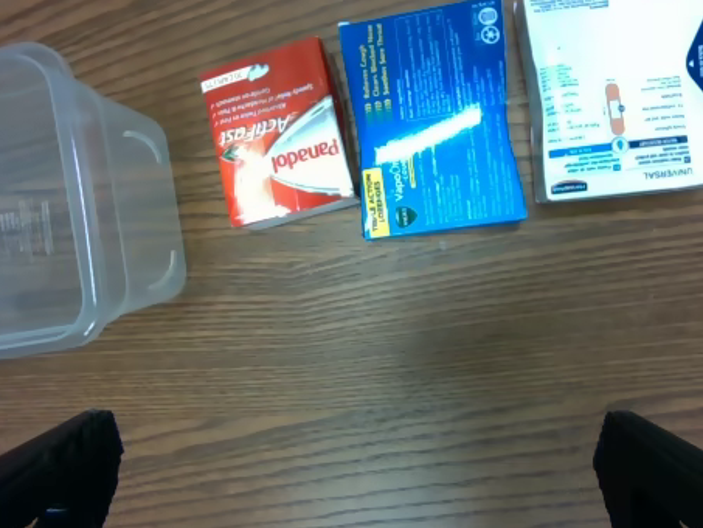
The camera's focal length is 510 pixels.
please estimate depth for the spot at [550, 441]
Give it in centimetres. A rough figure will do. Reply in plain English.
Close to 28 centimetres.
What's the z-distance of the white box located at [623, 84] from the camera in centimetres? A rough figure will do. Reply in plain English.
I'd say 22 centimetres.
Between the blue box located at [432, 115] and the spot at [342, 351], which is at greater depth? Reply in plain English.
The spot at [342, 351] lies farther out.
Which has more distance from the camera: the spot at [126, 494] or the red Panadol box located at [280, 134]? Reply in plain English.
I'd go with the spot at [126, 494].
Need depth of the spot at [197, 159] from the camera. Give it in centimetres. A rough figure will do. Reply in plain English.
Depth: 31 centimetres.
